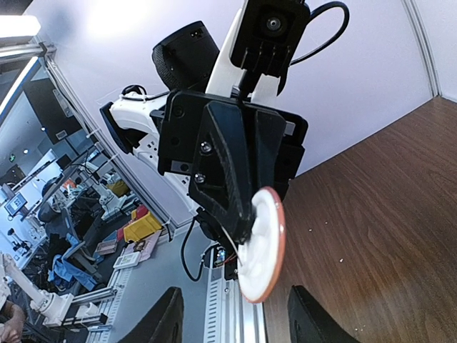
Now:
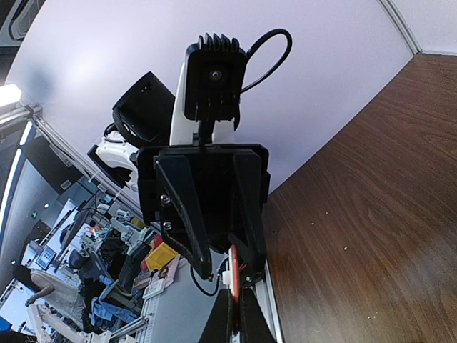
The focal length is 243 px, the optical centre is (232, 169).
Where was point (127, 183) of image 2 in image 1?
[134, 149]
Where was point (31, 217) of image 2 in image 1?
[8, 160]
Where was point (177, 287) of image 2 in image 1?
[153, 264]
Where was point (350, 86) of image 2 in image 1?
[369, 109]
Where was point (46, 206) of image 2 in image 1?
[26, 151]
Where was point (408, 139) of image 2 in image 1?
[415, 173]
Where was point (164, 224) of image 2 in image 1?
moved
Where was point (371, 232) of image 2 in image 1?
[368, 250]
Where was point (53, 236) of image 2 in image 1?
[27, 183]
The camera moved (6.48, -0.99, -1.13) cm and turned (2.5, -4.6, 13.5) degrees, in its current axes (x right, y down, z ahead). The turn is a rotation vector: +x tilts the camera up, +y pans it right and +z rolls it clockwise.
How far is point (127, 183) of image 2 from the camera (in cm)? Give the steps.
Match in image 1: (134, 149)
Lens distortion: too large to triangulate
Estimated depth ≈ 48.7 cm
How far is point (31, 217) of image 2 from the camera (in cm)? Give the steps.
Match in image 1: (8, 160)
Lens distortion: too large to triangulate
Estimated depth ≈ 324.0 cm
